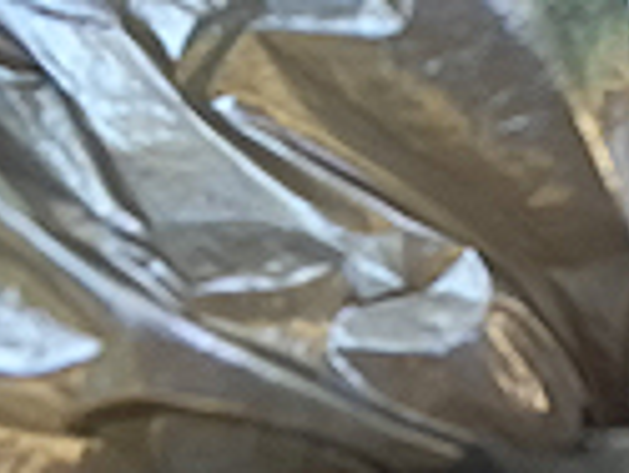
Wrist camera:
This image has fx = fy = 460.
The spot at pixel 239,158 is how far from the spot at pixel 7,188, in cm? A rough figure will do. They're about 6 centimetres apart.
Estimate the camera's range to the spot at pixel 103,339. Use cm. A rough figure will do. The camera is 11 centimetres from the spot at pixel 103,339.
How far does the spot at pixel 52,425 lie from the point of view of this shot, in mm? It's 111 millimetres away.
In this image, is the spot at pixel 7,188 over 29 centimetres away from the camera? no
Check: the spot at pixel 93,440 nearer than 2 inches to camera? no
